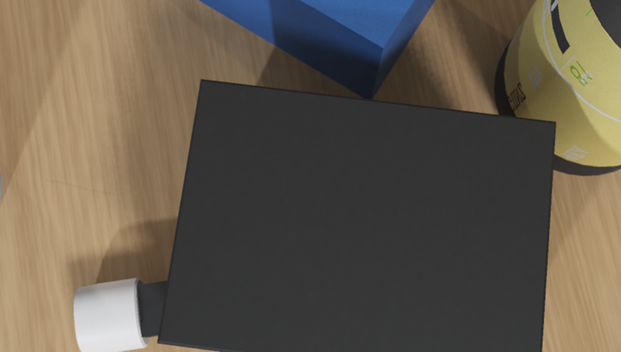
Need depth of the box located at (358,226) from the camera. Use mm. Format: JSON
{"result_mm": 189}

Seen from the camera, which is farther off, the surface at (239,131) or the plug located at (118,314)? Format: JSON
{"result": "plug located at (118,314)"}

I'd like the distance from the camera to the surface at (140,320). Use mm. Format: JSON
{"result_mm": 234}

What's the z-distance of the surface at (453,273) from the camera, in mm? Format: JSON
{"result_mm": 187}

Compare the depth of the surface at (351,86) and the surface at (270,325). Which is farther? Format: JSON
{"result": "surface at (351,86)"}

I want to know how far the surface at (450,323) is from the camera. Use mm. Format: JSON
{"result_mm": 184}

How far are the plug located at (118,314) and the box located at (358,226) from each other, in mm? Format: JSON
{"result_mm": 88}

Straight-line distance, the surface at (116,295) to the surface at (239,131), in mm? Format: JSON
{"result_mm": 75}

